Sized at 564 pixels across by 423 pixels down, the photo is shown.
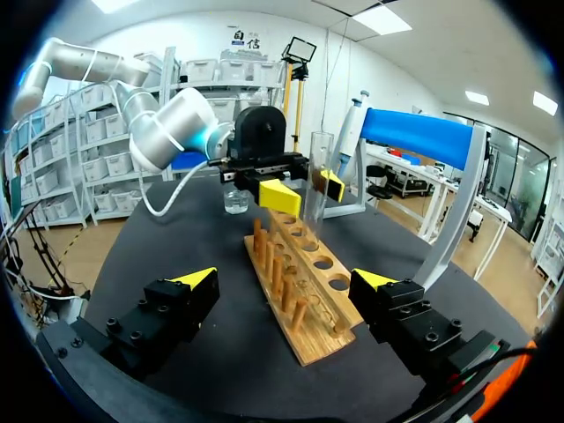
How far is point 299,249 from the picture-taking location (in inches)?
7.96

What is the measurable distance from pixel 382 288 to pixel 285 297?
139mm

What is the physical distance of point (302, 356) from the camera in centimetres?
14.4

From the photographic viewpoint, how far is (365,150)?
1.319ft

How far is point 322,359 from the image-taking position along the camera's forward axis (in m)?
0.150

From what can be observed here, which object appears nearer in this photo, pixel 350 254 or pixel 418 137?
pixel 418 137

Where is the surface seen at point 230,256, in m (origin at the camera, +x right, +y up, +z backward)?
(-0.095, -0.087, -0.301)

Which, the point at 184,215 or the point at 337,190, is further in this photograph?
the point at 184,215

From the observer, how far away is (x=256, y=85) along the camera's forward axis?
150.0 cm

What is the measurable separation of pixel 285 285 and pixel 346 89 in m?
3.076

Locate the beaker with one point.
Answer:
[235, 201]

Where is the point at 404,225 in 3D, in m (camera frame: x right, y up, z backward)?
(1.506, -0.245, -2.000)

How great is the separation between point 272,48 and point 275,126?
2.466 metres

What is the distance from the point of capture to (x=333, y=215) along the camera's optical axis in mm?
452

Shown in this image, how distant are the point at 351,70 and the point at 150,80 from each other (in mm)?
2796

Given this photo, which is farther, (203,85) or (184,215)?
(203,85)

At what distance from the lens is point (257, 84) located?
1.502m

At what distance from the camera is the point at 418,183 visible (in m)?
2.861
